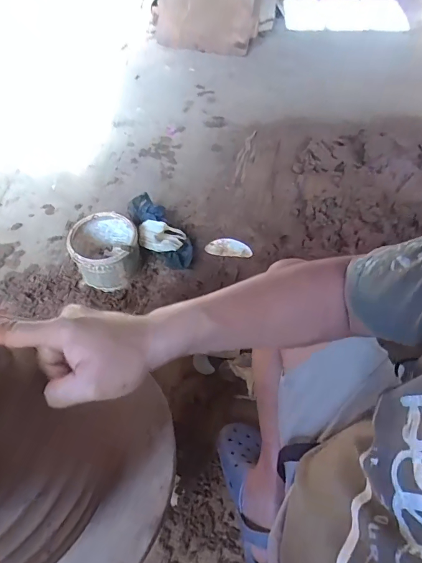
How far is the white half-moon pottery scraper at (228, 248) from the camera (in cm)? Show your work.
Edge pixels: (204, 248), (252, 251)
Physical span ≈ 14.8 cm
Apparent span = √((252 − 204)² + (251 − 248)²) = 48 px
Focal length ≈ 360 px
Distance = focal length × physical span ÷ apparent span = 360 × 14.8 ÷ 48 = 111.0 cm
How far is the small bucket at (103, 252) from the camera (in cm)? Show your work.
Edge pixels: (103, 211), (103, 291)
Physical span ≈ 22.9 cm
Apparent span = 291 − 211 = 80 px
Distance = focal length × physical span ÷ apparent span = 360 × 22.9 ÷ 80 = 103.0 cm
